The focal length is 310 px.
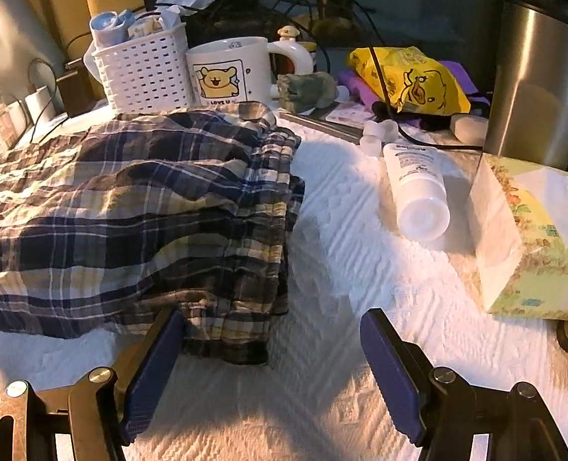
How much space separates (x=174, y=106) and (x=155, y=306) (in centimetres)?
25.7

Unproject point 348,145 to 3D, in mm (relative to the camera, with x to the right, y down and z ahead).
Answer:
(57, -75, 260)

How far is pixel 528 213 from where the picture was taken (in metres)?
0.11

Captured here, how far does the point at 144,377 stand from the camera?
0.07m

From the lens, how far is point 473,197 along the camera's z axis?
6.89 inches

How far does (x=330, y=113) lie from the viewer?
0.29 m

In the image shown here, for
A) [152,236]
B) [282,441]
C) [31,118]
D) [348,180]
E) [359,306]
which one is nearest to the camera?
[282,441]

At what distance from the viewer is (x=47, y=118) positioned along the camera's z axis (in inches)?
13.58

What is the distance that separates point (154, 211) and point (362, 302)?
0.11 metres

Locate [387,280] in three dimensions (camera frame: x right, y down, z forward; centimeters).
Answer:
(5.6, 2.7, 15.9)

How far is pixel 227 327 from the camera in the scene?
0.12 m

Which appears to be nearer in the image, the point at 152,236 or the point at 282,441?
the point at 282,441

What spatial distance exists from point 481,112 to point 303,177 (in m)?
0.25

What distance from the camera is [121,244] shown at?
0.12 m

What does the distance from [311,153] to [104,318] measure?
0.659 feet

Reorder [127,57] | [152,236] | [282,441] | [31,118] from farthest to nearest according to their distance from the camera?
[31,118]
[127,57]
[152,236]
[282,441]

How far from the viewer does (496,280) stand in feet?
0.41

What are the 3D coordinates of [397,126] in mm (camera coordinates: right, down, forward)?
(104, -95, 256)

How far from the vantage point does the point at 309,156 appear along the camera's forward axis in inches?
9.85

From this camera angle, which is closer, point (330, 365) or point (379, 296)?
point (330, 365)

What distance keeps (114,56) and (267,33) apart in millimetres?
231

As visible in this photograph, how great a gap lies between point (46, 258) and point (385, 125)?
273 mm
